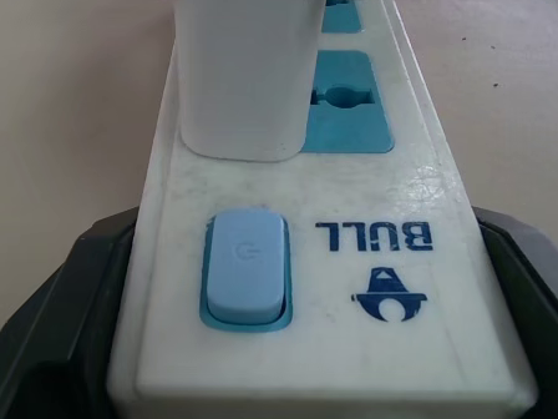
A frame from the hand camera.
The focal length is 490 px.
What's the grasp width for the light blue switch? Use a full sentence.

The width across the light blue switch works out to 12 mm.

The dark blue printed logo at (386, 286) is how far from the camera? Use a full sentence.

The image puts the dark blue printed logo at (386, 286) at a depth of 75 mm.

distance from camera to the light blue switch? Use a full sentence.

The distance from the camera to the light blue switch is 71 mm.

Estimate the distance that separates the small white stubby plastic charger at (378, 388) and the dark blue printed logo at (386, 286). Use a full sentence.

In the real scene, the small white stubby plastic charger at (378, 388) and the dark blue printed logo at (386, 286) are separated by 16 mm, point to point.

